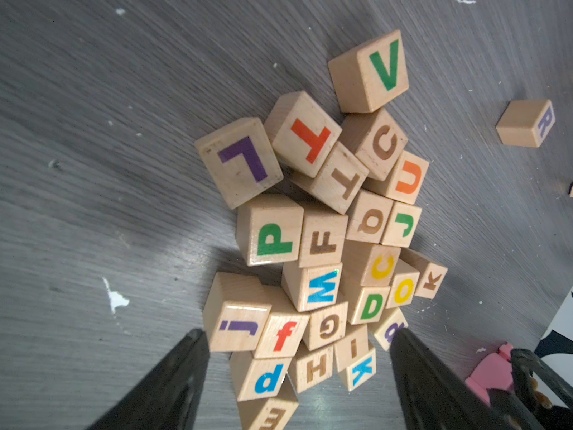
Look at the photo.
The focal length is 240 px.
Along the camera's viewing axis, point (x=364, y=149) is 0.132 m out.
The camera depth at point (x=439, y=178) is 0.214 m.
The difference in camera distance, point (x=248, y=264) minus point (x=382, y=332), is -0.067 m.
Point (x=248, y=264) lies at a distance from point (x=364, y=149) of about 0.085 m.
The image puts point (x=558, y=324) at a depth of 0.548 m.
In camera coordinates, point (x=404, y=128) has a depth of 0.178 m.
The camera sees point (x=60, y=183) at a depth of 0.106 m.
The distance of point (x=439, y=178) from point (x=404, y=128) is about 0.068 m.
